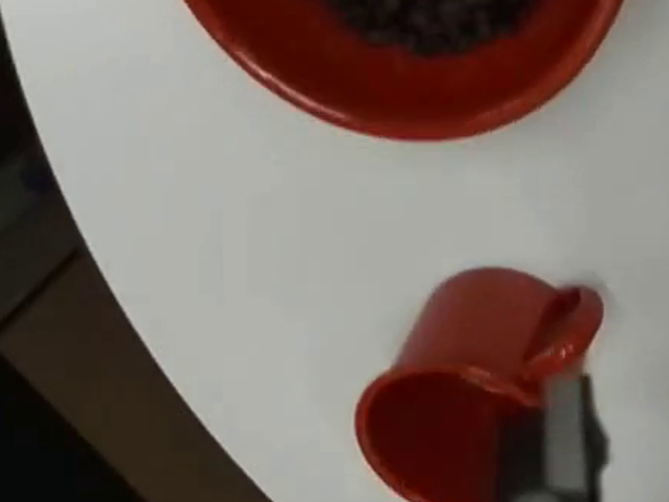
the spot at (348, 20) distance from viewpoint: 43.8 cm.
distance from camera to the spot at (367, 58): 43.8 cm.
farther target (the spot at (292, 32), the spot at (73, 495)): The spot at (73, 495).
